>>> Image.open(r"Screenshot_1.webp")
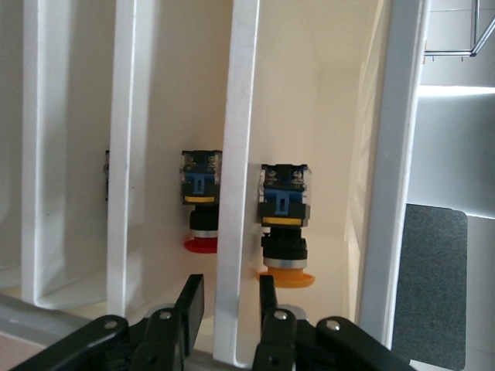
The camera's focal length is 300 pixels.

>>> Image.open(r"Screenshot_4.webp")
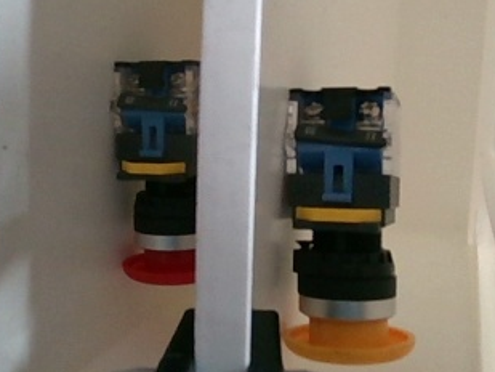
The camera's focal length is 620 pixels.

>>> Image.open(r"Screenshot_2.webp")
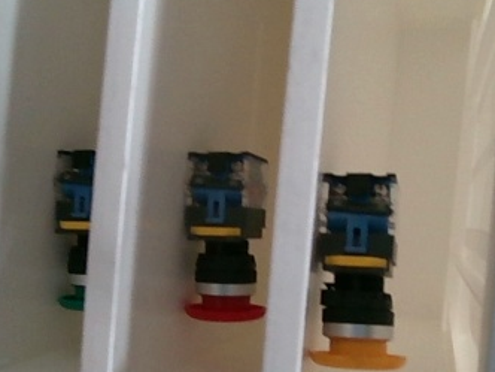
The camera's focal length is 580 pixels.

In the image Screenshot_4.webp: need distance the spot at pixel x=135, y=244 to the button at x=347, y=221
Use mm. 91 millimetres
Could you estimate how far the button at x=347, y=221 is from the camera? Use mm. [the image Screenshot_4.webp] 172 millimetres
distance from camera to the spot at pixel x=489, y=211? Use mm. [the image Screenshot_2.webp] 164 millimetres
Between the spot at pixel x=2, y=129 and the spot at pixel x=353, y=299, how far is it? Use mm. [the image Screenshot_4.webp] 103 millimetres
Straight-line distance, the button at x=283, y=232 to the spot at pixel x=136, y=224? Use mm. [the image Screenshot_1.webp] 89 millimetres
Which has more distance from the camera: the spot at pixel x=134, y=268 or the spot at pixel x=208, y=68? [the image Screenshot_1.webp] the spot at pixel x=208, y=68
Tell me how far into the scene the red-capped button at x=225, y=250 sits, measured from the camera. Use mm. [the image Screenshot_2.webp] 263 millimetres
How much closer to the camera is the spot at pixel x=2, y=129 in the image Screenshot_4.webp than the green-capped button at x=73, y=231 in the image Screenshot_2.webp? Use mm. 126 millimetres
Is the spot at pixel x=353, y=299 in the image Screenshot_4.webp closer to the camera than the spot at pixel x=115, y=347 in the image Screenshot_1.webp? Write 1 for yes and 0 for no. 0
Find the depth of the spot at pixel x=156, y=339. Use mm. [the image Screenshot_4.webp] 256 millimetres
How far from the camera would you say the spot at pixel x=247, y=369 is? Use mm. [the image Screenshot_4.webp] 133 millimetres
